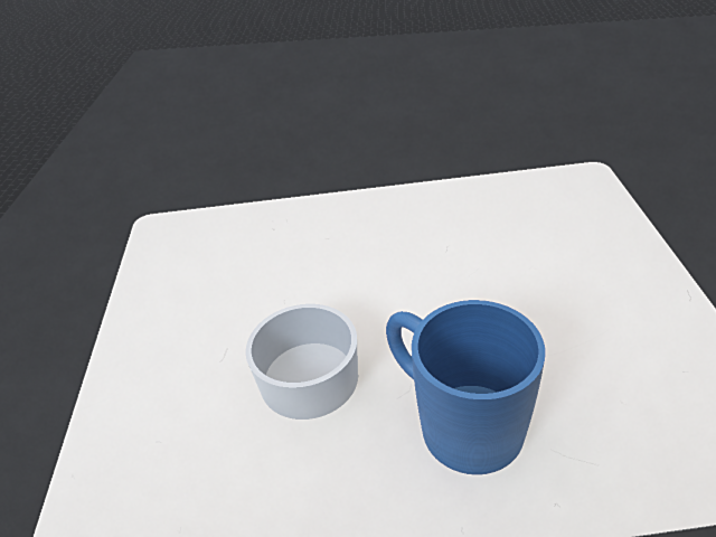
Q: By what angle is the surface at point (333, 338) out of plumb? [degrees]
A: 4
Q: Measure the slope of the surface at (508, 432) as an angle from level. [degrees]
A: 87
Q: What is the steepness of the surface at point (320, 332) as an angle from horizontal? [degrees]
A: 86
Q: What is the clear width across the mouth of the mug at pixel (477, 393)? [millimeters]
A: 65
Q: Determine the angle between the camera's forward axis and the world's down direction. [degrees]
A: 49
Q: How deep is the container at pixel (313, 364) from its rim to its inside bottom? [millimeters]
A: 34
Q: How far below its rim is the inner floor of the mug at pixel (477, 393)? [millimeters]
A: 71
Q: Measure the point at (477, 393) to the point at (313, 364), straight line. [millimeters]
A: 115
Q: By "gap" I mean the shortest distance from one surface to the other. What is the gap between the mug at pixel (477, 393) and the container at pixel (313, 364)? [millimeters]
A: 20
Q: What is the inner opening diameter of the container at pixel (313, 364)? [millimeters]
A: 66
